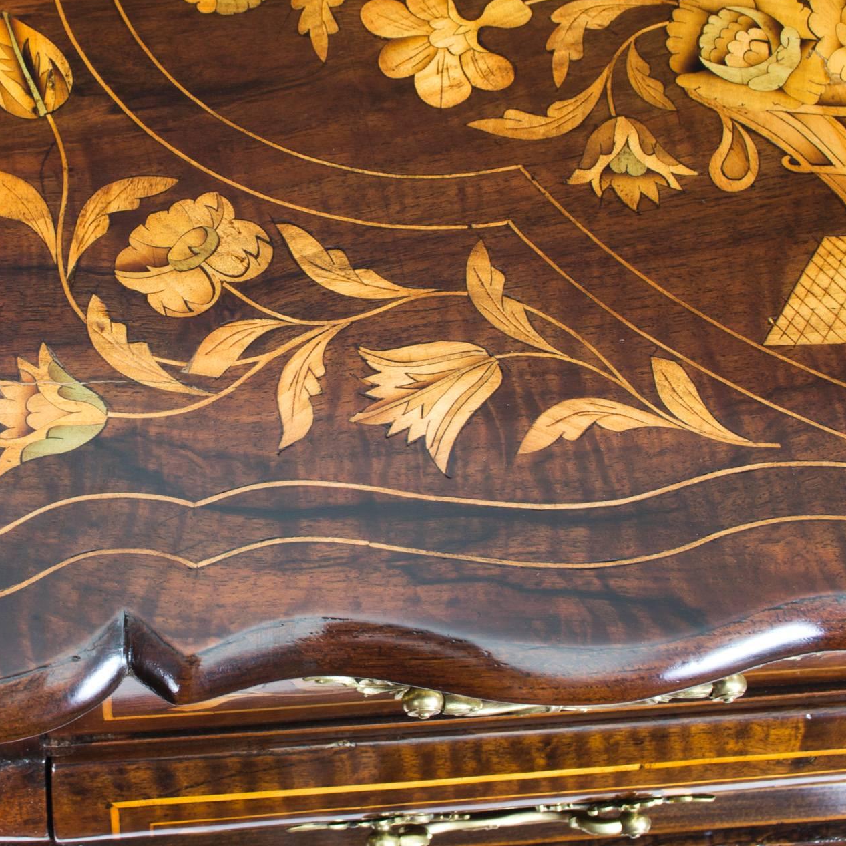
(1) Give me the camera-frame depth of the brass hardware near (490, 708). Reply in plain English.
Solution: The brass hardware near (490, 708) sits about 56 centimeters away.
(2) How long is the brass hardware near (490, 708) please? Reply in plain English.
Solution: Best guess, 14 centimeters.
